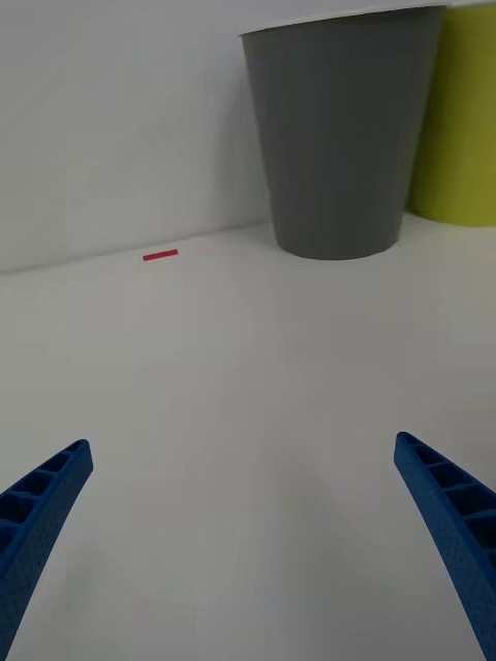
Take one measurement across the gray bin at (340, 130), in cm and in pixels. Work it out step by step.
True size ≈ 22.8 cm
Edge pixels: (343, 12), (362, 257)
Size in the image = √((362 − 343)² + (257 − 12)²) = 246 px
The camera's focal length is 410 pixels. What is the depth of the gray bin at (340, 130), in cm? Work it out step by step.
Distance = focal length × true size ÷ size in the image = 410 × 22.8 ÷ 246 = 38.0 cm
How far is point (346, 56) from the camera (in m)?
0.343
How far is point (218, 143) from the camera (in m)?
0.526
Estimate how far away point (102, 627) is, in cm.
17.7
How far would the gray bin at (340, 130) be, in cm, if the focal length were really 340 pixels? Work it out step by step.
Distance = focal length × true size ÷ size in the image = 340 × 22.8 ÷ 246 = 31.5 cm
